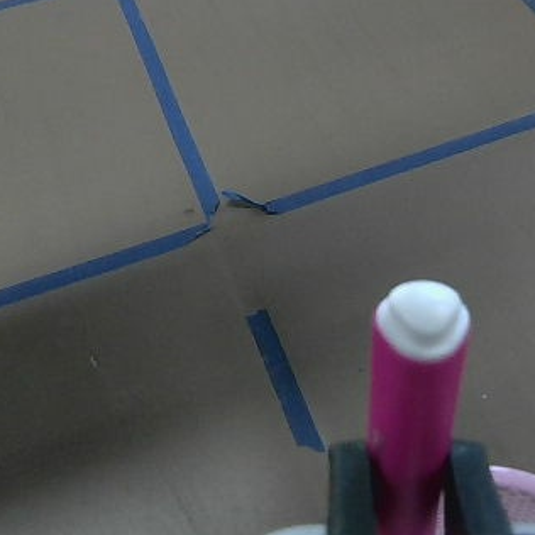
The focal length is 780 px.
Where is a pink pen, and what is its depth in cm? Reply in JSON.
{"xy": [422, 320], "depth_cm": 12.4}
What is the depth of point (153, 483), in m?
0.31
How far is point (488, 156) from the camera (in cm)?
41.9
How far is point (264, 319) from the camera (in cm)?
35.9
